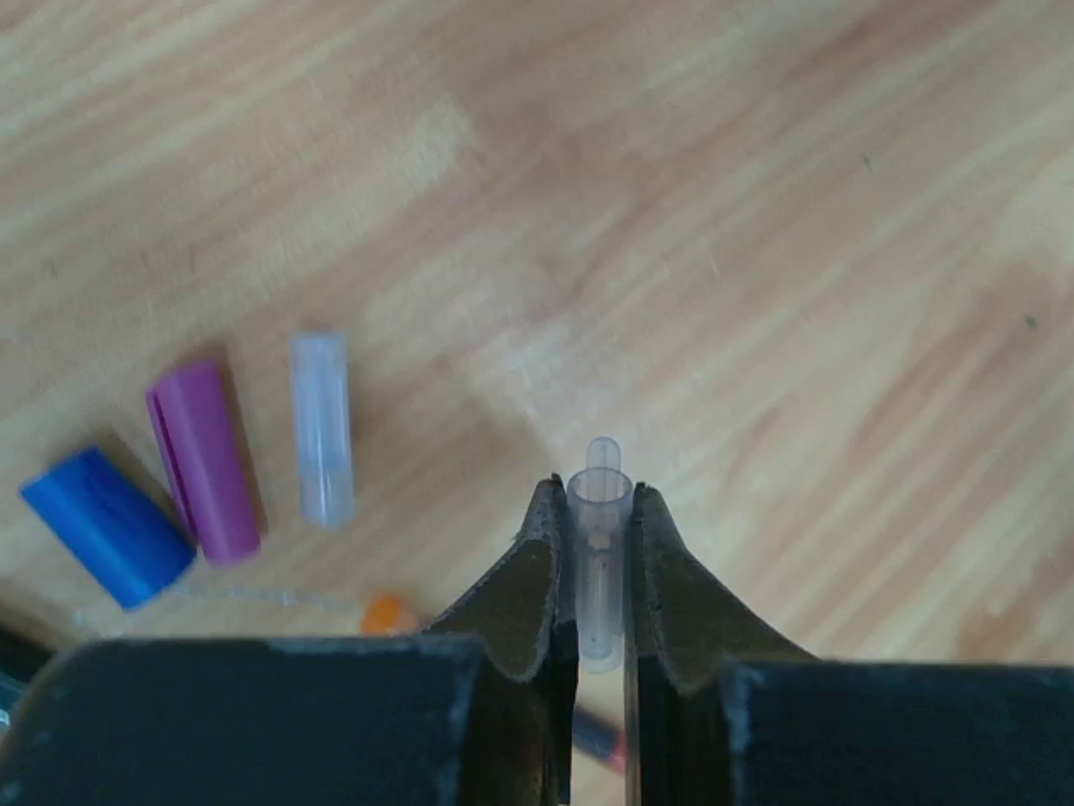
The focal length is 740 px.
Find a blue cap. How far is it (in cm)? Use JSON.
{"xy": [112, 526], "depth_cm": 14.0}
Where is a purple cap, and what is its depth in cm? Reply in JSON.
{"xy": [194, 428], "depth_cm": 14.5}
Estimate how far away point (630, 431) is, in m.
0.19
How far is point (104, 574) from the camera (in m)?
0.14
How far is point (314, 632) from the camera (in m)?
0.17
